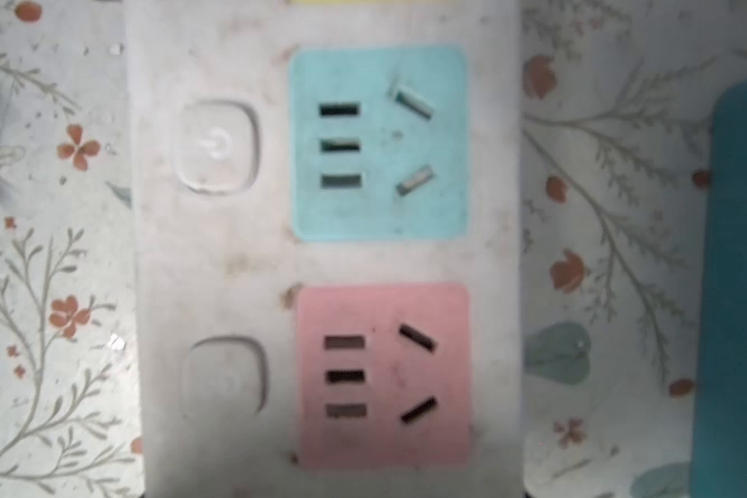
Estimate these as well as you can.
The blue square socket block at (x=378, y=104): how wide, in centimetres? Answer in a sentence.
I'd say 3.3 cm.
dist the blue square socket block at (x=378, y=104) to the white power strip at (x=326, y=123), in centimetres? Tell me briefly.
roughly 1.0 cm
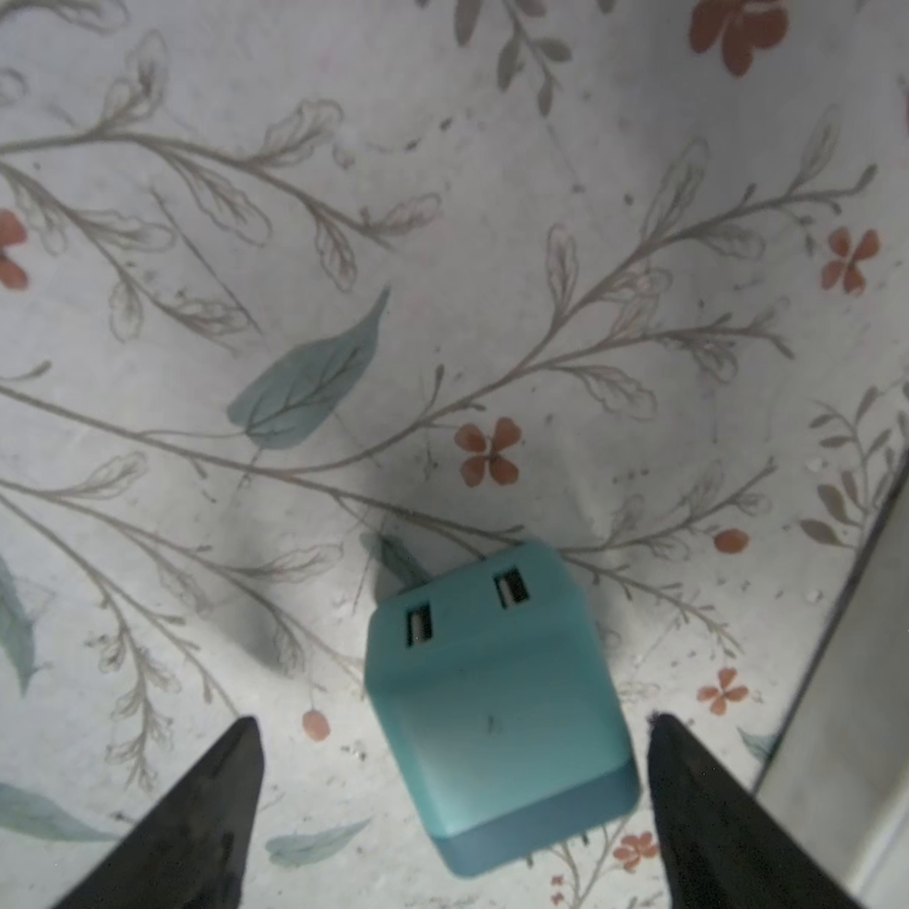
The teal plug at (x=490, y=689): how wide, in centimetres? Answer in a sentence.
I'd say 3.9 cm.
